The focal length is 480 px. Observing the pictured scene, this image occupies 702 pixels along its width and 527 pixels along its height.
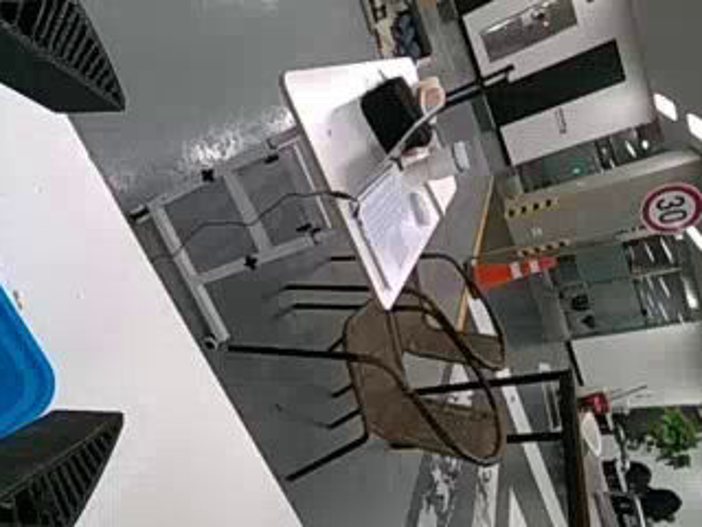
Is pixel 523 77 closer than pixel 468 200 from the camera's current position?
No

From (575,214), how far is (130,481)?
8.247 m

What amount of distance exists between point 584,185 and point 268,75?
656.6cm

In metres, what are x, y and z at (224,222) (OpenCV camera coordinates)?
(-0.488, -0.157, 1.795)

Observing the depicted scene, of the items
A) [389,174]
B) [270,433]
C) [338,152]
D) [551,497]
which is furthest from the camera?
[551,497]

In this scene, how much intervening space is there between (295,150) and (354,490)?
1604 mm

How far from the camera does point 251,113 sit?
2200 millimetres

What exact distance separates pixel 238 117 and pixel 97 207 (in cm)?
176.7

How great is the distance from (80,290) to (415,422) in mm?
1421

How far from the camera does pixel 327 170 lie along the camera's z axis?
107.5 centimetres

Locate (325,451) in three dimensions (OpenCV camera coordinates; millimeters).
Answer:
(-111, 799, 2017)

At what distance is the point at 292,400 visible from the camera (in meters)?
1.897

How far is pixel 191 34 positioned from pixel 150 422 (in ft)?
6.379

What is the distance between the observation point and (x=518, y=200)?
8.090 metres

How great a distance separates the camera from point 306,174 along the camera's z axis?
2.303 m

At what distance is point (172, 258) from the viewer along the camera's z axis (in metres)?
1.511

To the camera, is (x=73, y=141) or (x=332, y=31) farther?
(x=332, y=31)

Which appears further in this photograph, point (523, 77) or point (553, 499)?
point (523, 77)

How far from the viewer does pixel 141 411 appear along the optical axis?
0.438 metres

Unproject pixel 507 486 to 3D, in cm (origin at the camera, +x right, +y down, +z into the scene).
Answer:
(136.3, 195.7, 429.8)

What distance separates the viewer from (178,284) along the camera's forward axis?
1.509m

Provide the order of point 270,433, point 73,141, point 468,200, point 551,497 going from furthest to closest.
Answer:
point 468,200 > point 551,497 > point 270,433 > point 73,141

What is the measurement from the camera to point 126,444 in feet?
1.361
